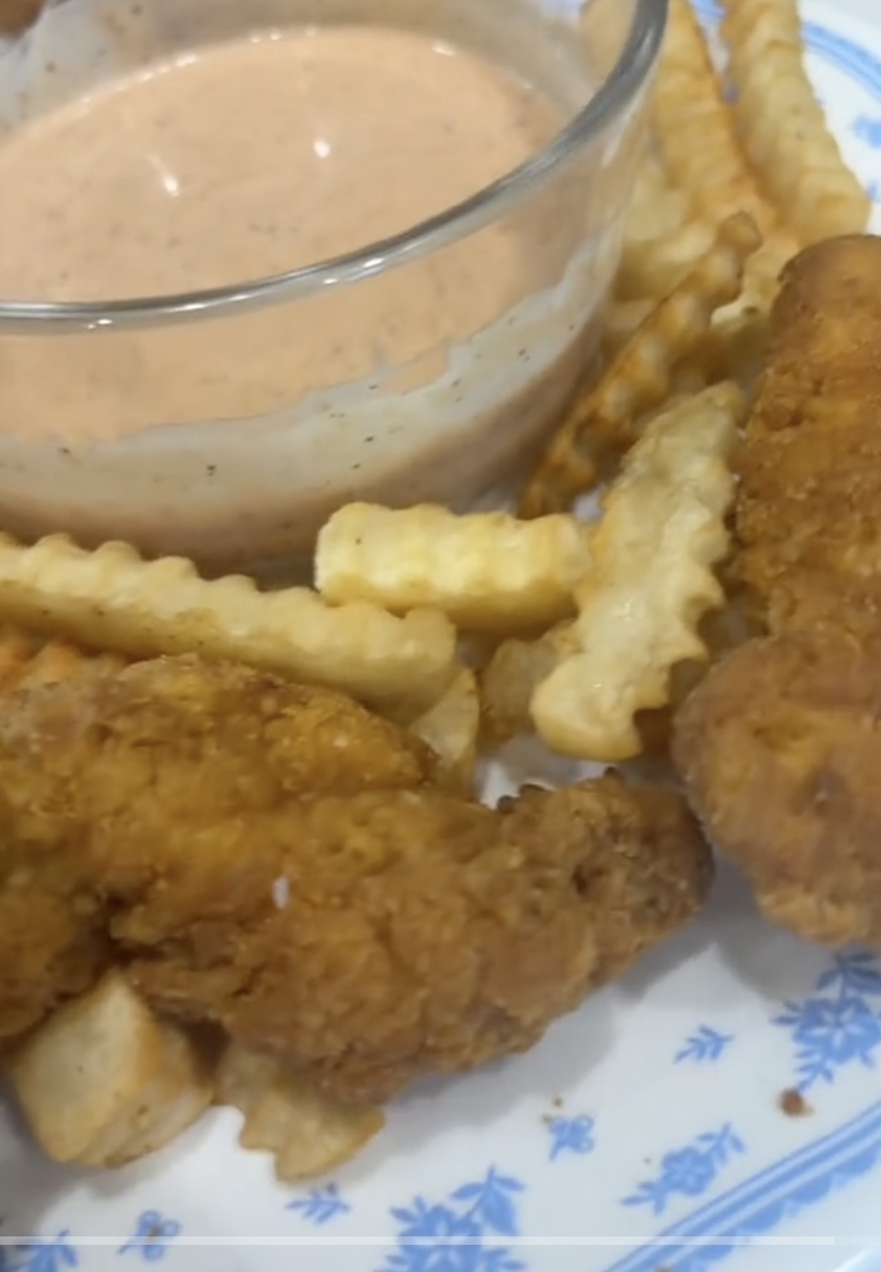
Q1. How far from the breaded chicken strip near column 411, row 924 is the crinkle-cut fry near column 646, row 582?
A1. I get 5.2 cm.

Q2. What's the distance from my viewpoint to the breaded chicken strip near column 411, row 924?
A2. Roughly 25.0 cm from the viewpoint.

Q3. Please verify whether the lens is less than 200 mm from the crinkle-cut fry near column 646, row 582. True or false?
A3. False.

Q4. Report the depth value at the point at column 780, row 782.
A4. The point at column 780, row 782 sits about 25.1 cm away.

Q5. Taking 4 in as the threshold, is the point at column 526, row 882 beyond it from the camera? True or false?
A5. True.

